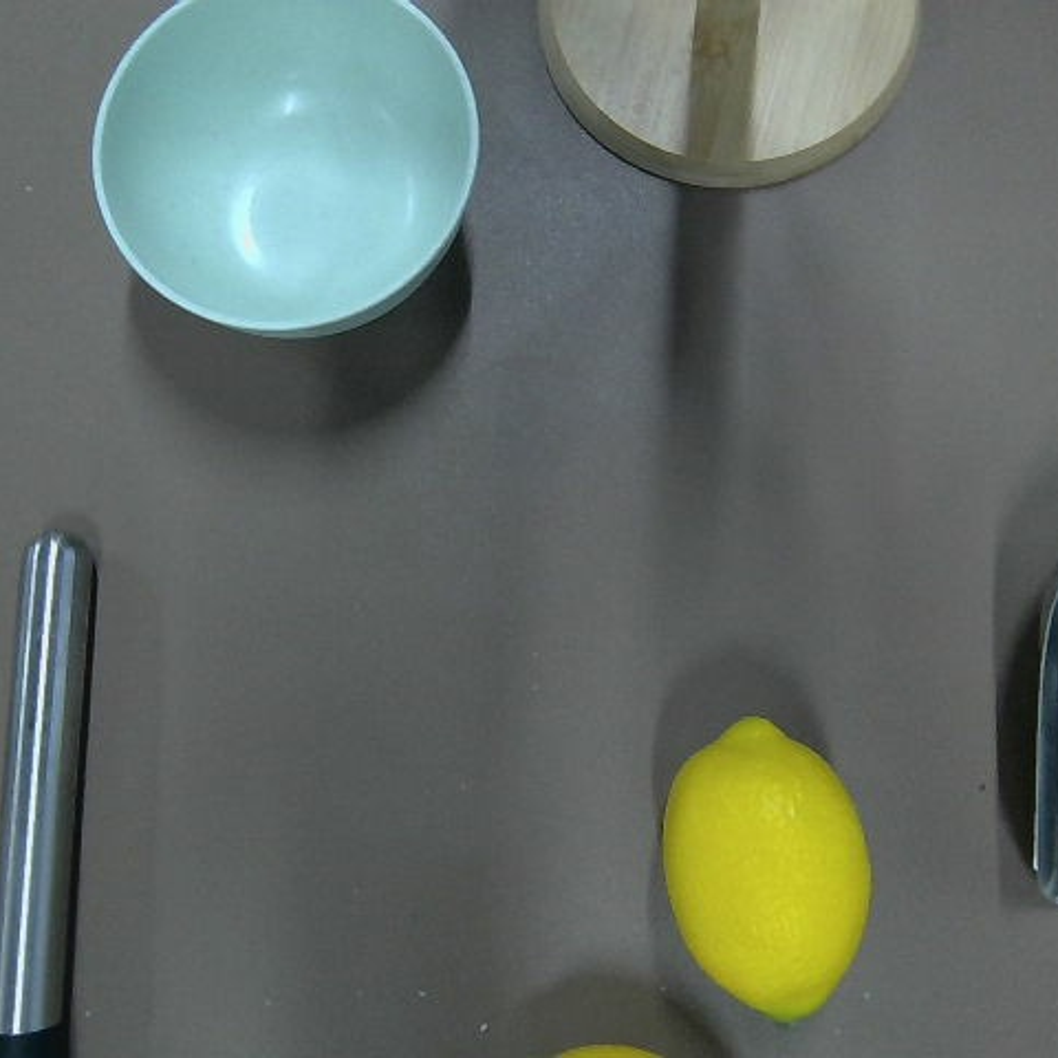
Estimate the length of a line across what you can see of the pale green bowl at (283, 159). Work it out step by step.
Physical size ≈ 13.3 cm
Opposite edges: (93, 168), (474, 168)
Size in the image = 474 − 93 = 381 px
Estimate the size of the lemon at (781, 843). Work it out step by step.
Physical size ≈ 7.3 cm
Opposite edges: (701, 963), (831, 769)
Size in the image = √((831 − 701)² + (963 − 769)²) = 234 px
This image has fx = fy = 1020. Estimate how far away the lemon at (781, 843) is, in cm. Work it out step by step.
Distance from the camera = focal length × physical size / size in the image = 1020 × 7.3 / 234 = 31.8 cm
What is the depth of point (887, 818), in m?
0.365
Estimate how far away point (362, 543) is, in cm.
38.8
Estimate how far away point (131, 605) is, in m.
0.388
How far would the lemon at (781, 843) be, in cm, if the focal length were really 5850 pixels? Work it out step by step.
Distance from the camera = focal length × physical size / size in the image = 5850 × 7.3 / 234 = 182.5 cm
